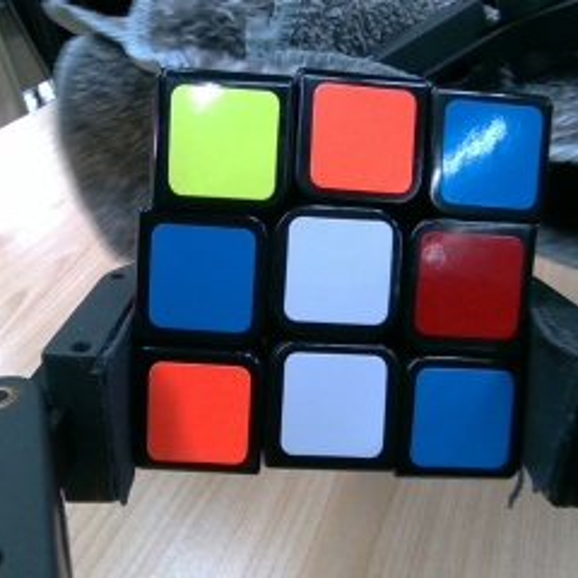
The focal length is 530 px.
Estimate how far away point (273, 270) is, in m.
0.080
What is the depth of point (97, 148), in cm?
15.2
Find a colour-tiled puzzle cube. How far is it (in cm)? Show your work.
Location: (335, 263)
Edge pixels: (318, 465), (354, 76)
Apparent span = √((354 − 318)² + (465 − 76)²) = 391 px
Physical span ≈ 5.9 cm
Depth = focal length × physical span ÷ apparent span = 530 × 5.9 ÷ 391 = 8.0 cm
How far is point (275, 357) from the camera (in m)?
0.080
